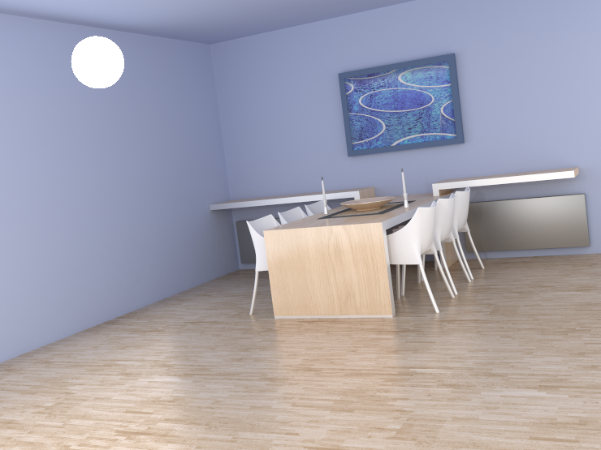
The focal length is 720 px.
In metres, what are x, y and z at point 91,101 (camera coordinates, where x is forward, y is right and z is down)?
(6.53, -1.91, -1.13)

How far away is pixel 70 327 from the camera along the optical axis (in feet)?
20.1

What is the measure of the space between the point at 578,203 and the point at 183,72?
170 inches

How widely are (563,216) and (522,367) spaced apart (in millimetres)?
3374

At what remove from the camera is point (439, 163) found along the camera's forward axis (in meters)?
7.44

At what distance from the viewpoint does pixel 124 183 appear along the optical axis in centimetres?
688

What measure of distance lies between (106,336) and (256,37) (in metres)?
3.92

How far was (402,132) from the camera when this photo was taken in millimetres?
7493

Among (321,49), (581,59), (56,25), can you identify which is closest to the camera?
(56,25)

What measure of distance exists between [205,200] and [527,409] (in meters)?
5.32

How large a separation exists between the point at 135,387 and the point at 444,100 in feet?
14.4

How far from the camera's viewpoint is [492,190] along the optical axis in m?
7.26

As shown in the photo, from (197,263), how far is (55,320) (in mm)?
2147

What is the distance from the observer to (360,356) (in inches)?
177

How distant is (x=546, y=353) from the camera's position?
4132mm

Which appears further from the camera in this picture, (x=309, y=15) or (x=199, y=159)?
(x=199, y=159)

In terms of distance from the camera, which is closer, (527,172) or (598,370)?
(598,370)

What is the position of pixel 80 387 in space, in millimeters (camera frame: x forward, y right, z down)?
(4554, -1388, 1030)

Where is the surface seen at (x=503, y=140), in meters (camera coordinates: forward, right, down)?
(7.14, 2.00, -0.84)

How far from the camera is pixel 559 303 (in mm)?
5205

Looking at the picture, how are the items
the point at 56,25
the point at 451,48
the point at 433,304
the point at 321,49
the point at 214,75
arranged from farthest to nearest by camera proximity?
the point at 214,75 → the point at 321,49 → the point at 451,48 → the point at 56,25 → the point at 433,304

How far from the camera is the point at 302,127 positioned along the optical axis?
805 cm

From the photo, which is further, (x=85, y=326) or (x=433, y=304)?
(x=85, y=326)
